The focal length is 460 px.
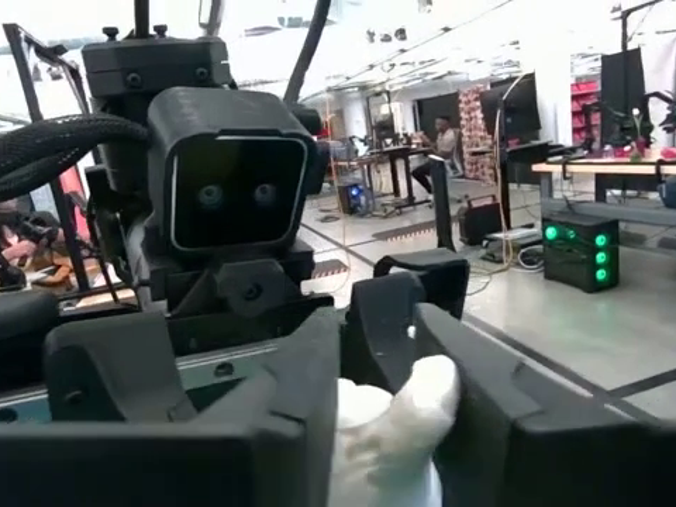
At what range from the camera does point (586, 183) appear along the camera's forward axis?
10.897 ft

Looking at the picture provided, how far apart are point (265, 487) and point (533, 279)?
3.781m

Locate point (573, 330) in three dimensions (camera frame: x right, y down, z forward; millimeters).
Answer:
(1359, 443, 2681)

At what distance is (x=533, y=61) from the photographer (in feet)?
14.851

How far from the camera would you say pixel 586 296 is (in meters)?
3.089

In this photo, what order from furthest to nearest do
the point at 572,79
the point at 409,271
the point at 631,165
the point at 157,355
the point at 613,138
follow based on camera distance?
1. the point at 572,79
2. the point at 613,138
3. the point at 631,165
4. the point at 409,271
5. the point at 157,355

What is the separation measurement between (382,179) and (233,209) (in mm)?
5511

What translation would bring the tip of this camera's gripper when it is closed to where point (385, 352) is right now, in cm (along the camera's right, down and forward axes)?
(0.8, 1.3, 3.2)

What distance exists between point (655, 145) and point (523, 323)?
155.9cm

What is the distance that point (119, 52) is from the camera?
178 millimetres

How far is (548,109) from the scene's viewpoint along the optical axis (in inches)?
164.87

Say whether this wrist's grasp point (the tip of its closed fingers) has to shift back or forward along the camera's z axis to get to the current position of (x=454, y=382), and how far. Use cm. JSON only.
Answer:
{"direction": "back", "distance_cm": 3.2}

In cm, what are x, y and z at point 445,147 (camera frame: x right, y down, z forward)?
(115.3, -114.6, 495.7)

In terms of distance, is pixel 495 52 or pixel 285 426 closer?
pixel 285 426

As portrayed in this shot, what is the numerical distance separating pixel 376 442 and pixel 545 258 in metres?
3.716

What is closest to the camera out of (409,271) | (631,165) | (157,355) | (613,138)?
(157,355)

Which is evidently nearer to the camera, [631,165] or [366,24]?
[631,165]

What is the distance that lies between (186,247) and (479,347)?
0.111 m

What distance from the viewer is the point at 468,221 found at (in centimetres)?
430.8

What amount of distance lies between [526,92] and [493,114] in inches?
11.90

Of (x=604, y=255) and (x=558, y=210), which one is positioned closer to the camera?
(x=604, y=255)

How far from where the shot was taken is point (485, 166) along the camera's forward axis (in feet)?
13.550

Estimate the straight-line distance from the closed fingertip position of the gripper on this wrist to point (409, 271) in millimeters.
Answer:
59

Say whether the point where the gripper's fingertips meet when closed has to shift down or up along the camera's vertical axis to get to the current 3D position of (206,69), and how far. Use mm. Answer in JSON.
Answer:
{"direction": "up", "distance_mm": 97}

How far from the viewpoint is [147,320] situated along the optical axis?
0.393 feet

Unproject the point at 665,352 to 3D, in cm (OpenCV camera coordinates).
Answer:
(162.4, 49.3, 231.7)

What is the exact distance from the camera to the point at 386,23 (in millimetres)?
5216
